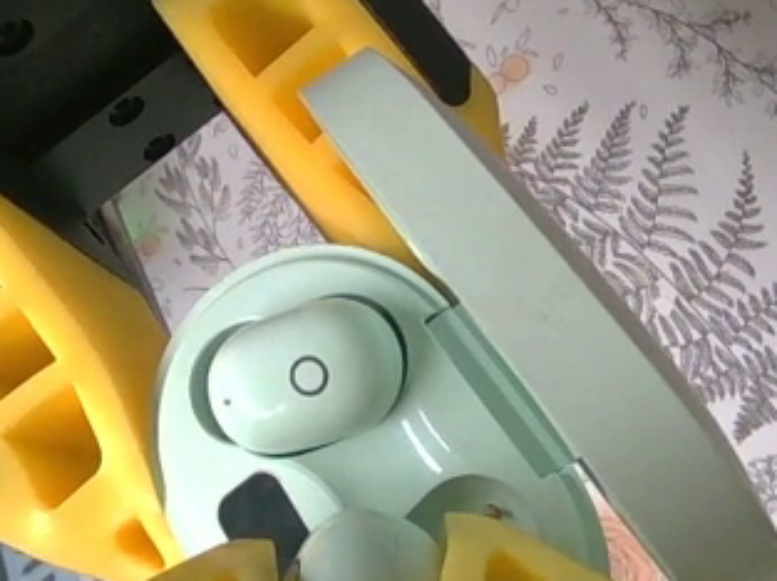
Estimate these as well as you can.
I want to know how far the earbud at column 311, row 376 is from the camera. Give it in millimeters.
It's roughly 100 mm from the lens.
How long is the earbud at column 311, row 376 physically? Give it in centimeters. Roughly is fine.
I'd put the earbud at column 311, row 376 at 2 cm.
